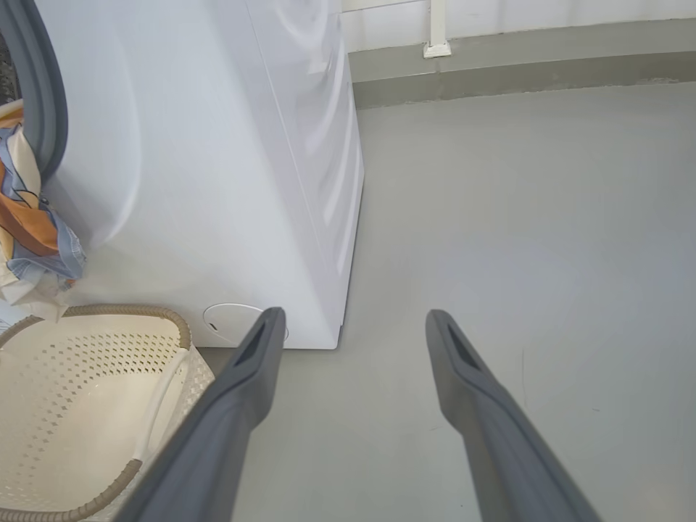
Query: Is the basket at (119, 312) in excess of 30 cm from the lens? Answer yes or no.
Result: yes
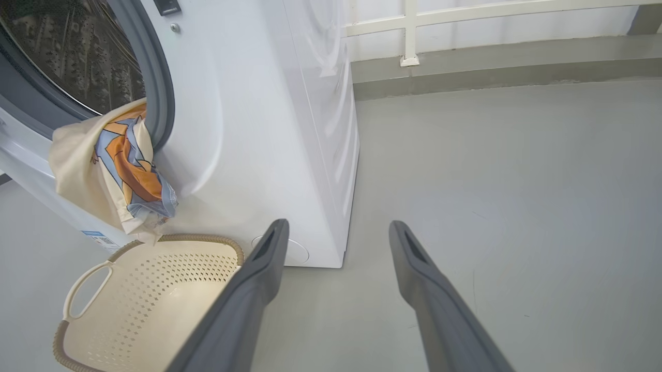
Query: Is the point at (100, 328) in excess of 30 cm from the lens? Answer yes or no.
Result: yes
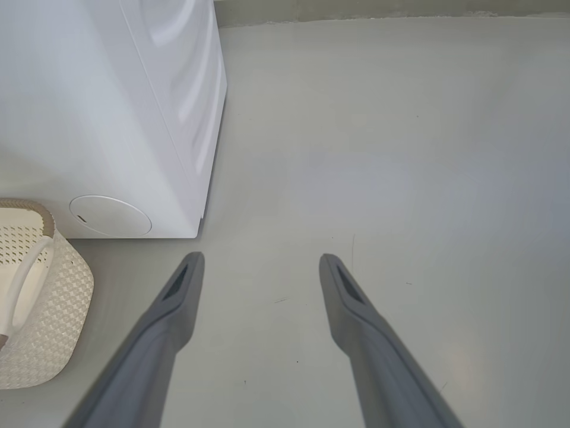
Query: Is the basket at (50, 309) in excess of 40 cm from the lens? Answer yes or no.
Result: no
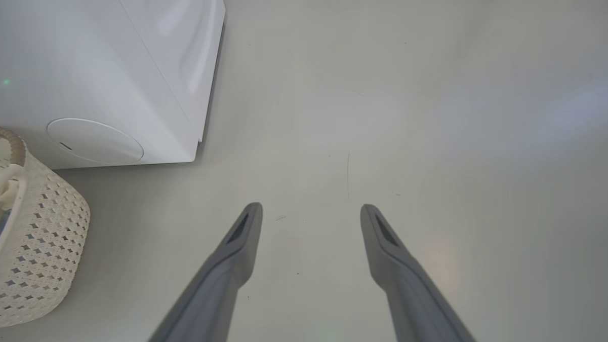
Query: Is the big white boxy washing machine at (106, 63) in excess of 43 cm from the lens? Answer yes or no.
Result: no
